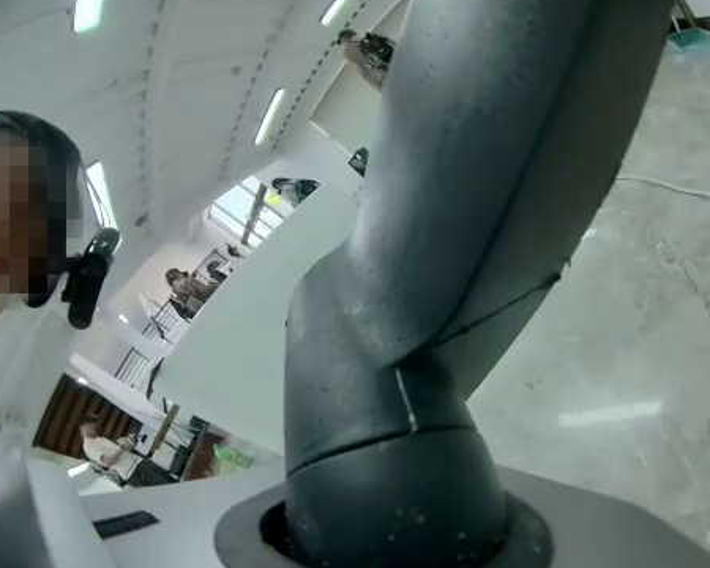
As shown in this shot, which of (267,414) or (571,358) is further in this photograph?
(267,414)

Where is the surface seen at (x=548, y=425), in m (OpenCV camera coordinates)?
(0.250, 0.175, 0.214)

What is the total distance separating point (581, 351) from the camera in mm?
241

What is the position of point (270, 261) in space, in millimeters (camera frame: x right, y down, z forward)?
(-368, -105, 1048)

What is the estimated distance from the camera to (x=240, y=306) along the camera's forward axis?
2.946ft

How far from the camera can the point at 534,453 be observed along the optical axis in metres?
0.203

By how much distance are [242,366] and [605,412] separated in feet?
3.226

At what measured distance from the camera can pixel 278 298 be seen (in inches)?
39.44

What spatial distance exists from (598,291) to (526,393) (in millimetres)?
211

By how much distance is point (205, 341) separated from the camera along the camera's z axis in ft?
2.562

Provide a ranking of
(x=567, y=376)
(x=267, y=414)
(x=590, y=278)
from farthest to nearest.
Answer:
(x=267, y=414) → (x=590, y=278) → (x=567, y=376)

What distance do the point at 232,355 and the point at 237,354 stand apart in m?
0.018

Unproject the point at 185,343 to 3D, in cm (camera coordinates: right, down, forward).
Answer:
(-59.5, 18.1, 74.0)

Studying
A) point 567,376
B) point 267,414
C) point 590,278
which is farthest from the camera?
point 267,414

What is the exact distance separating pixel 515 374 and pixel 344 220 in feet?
4.167

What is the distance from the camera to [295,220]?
3.986 feet

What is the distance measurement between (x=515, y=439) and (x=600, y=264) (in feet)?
1.102

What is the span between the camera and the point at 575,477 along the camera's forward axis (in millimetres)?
145

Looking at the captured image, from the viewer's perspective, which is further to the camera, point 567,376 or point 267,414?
point 267,414

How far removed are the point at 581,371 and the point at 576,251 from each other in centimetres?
25.6

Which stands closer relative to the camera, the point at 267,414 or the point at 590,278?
the point at 590,278

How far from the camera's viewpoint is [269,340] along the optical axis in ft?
2.995

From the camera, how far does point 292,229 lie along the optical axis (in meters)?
1.180
